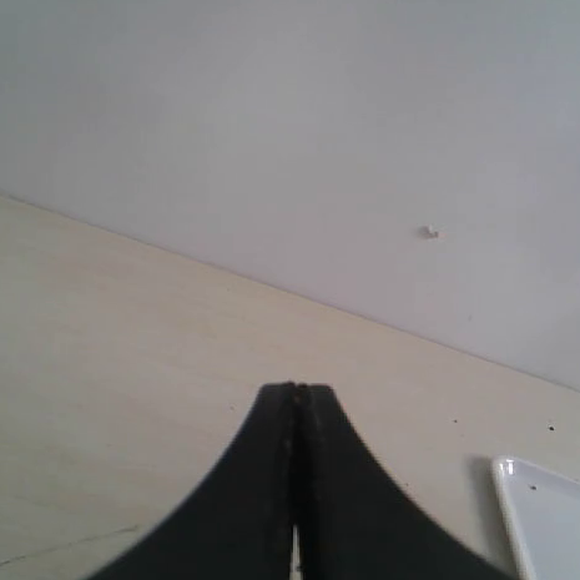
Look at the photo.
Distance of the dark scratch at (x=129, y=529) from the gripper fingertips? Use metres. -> Around 0.28 meters, I'd say.
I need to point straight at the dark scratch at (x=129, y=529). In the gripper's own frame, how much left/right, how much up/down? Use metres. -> It's 0.10 meters left and 0.19 meters down.
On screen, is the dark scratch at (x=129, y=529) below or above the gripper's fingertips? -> The dark scratch at (x=129, y=529) appears below the gripper's fingertips in the picture.
